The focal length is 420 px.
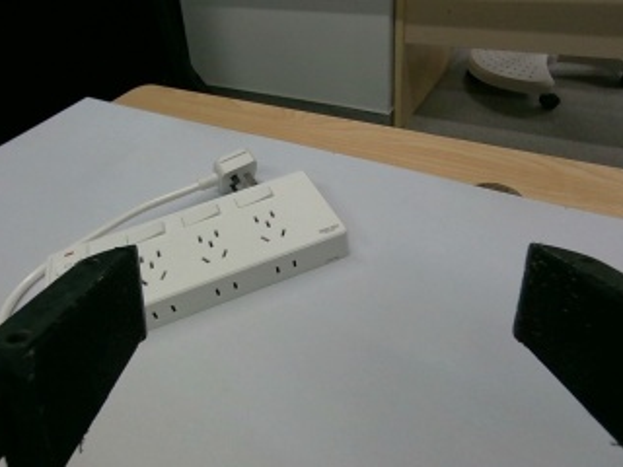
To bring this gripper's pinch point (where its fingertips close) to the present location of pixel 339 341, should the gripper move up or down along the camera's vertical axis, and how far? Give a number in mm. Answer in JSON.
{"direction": "down", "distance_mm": 60}

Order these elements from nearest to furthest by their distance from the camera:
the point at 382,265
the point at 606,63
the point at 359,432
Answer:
the point at 359,432
the point at 382,265
the point at 606,63

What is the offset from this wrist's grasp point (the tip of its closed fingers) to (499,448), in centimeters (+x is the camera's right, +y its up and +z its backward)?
(8.7, -9.8, -9.6)

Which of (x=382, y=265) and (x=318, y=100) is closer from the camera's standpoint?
(x=382, y=265)

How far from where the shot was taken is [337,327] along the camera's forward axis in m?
0.267

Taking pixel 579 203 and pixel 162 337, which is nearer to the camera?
pixel 162 337

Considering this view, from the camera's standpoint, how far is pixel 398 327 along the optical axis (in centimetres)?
26.3

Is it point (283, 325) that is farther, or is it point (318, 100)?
point (318, 100)

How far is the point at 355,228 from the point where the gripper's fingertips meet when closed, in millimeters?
222

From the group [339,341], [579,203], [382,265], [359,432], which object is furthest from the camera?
[579,203]

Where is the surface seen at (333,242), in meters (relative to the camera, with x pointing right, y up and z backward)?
(0.015, -0.006, -0.299)

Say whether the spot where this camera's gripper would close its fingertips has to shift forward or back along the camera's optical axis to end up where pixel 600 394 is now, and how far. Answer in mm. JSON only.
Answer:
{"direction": "back", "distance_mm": 34}

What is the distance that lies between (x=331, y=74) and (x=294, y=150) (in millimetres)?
1228

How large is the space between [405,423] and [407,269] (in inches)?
4.24

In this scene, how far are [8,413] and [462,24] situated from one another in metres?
1.473

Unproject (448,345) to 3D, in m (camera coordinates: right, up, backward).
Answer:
(0.080, -0.066, -0.251)

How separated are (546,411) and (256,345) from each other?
16.1 cm

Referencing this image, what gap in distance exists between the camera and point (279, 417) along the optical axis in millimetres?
229

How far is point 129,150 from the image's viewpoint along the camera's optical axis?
0.463 metres

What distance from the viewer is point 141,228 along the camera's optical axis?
12.63 inches

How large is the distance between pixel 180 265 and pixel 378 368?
0.146 meters

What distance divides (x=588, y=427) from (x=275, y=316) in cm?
17.7

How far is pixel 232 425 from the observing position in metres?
0.228

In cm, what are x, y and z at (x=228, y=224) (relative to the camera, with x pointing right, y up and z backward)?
(-6.2, 0.7, -31.3)

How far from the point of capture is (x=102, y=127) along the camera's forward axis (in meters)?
0.515

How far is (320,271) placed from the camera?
30.5 cm

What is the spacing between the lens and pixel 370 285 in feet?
0.952
